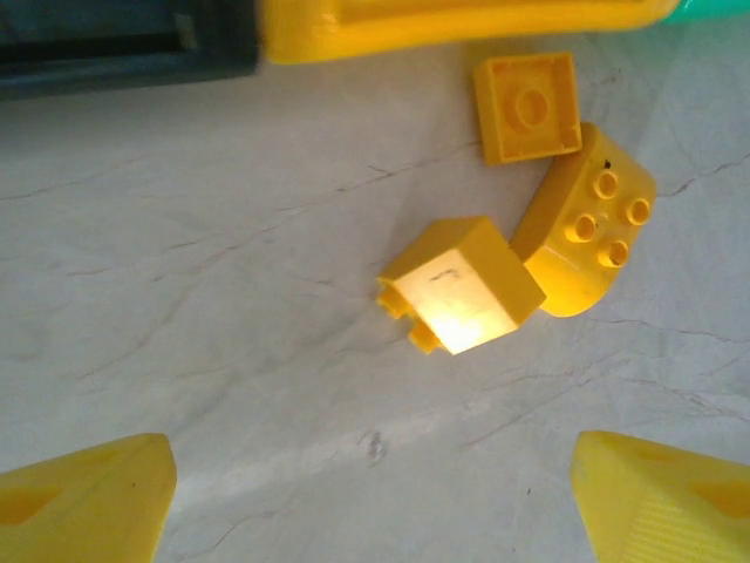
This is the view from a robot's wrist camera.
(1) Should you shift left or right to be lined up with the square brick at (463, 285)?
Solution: Right
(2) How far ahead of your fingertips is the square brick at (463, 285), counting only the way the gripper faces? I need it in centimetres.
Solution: 4.6 cm
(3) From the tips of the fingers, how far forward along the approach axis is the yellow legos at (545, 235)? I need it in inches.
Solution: 2.7 in
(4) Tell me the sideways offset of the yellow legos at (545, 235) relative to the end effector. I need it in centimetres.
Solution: Right: 5.6 cm
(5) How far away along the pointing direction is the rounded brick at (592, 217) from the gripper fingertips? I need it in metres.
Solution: 0.070 m
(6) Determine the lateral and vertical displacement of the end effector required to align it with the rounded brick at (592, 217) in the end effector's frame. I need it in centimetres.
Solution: Right: 7.0 cm, then up: 2.8 cm
